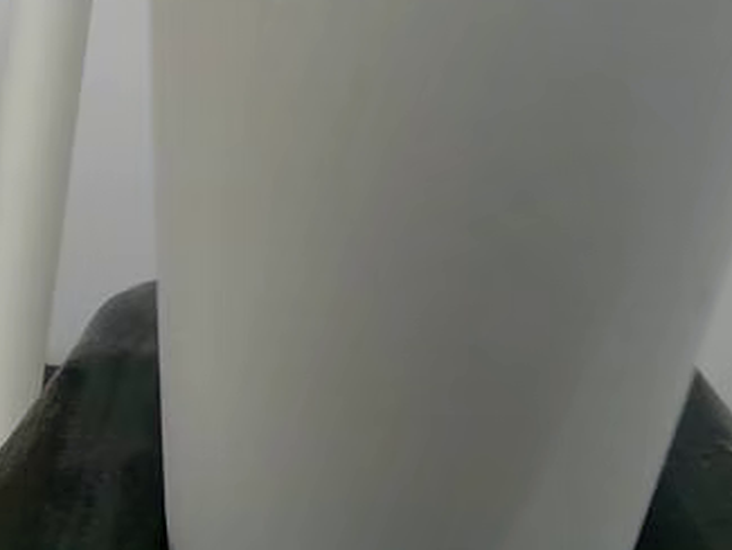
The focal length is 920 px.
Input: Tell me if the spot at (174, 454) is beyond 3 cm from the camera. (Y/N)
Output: Y
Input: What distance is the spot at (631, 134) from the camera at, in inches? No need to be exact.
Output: 2 in
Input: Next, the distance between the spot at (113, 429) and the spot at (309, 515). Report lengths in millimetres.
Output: 16 mm
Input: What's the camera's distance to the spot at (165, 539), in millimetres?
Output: 61 mm
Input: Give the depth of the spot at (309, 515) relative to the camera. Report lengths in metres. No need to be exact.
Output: 0.06 m
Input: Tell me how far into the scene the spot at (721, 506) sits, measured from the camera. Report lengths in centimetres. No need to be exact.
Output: 6 cm
